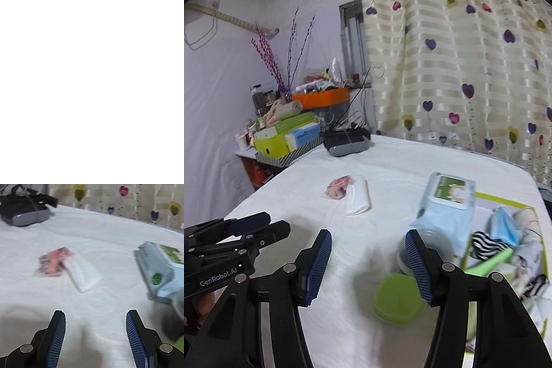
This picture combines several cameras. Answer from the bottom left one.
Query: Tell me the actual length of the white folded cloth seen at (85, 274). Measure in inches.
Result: 2.8
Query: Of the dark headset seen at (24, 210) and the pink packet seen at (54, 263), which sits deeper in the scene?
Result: dark headset
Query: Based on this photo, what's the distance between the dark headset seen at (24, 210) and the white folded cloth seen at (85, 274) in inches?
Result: 10.1
